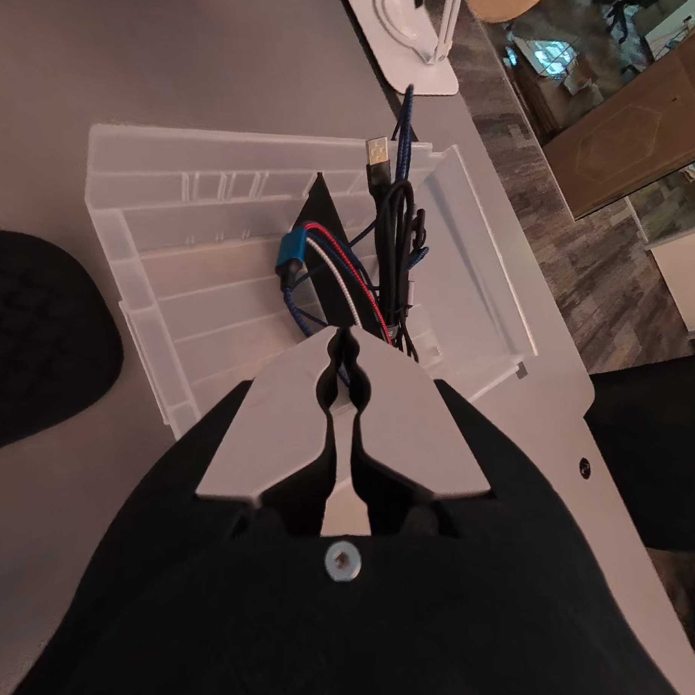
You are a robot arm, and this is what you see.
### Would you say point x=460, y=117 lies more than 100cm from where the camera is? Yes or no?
No

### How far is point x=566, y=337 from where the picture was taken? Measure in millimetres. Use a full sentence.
Measured from the camera, point x=566, y=337 is 514mm away.

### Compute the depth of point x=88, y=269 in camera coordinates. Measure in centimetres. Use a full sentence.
Point x=88, y=269 sits 21.7cm from the camera.

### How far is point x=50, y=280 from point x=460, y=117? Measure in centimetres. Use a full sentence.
distance from point x=50, y=280 to point x=460, y=117 is roughly 56.9cm

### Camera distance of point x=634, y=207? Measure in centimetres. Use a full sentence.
Point x=634, y=207 has a depth from the camera of 300.2cm.

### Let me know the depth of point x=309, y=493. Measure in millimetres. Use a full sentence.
Point x=309, y=493 is at a depth of 71mm.

